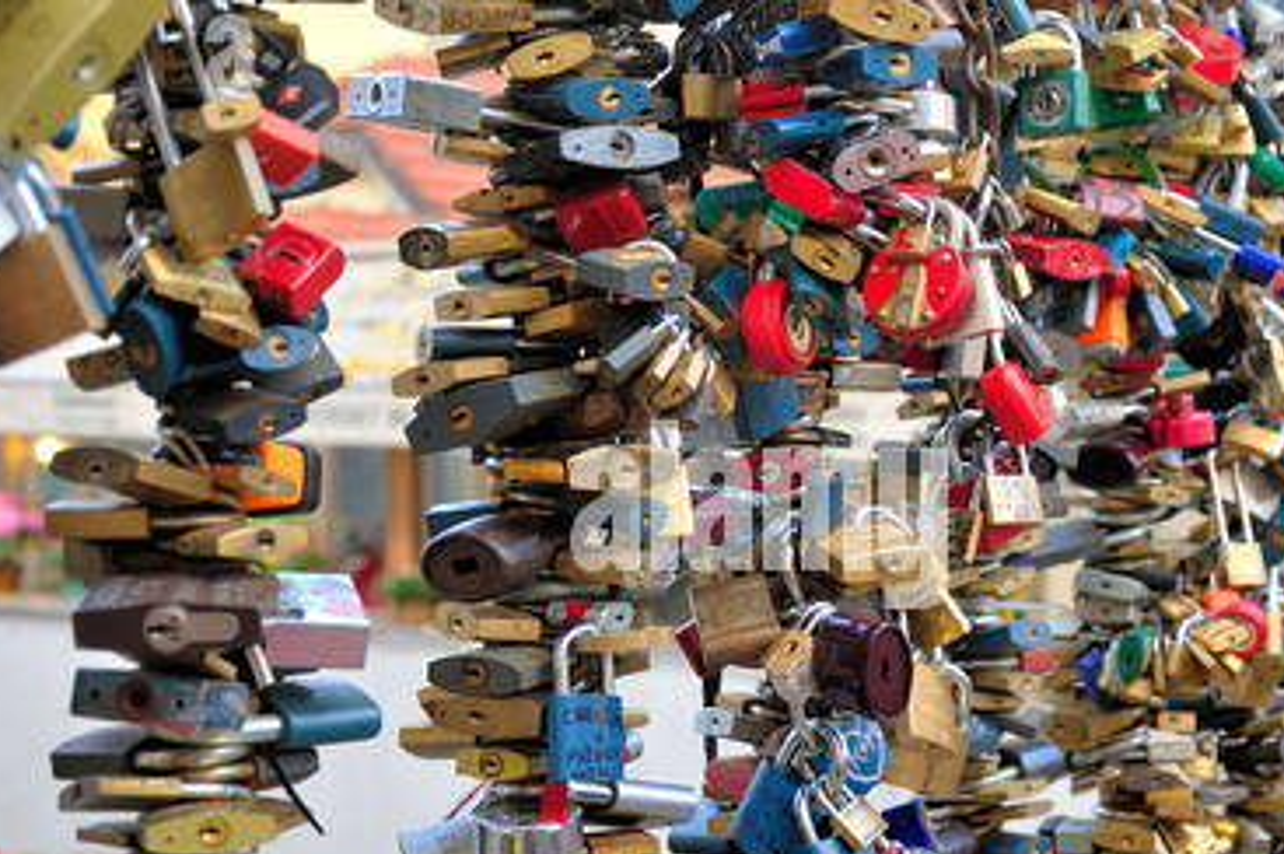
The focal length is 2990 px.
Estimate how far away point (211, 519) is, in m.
1.153
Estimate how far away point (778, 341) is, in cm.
131.5
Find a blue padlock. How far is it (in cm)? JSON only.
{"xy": [582, 719], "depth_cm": 126.9}
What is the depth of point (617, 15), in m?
1.299
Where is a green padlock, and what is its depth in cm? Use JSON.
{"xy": [1054, 92], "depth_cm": 147.5}
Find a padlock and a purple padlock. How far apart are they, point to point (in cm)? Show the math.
Padlock: at (204, 176), depth ≈ 109.2 cm
Purple padlock: at (862, 666), depth ≈ 128.4 cm
Gap in the image plane ≈ 30.9 cm
Depth gap = 128.4 - 109.2 = 19.2 cm
Straight-line distance = √(gap in the image plane² + depth gap²) = √(30.9² + 19.2²) = 36.4 cm
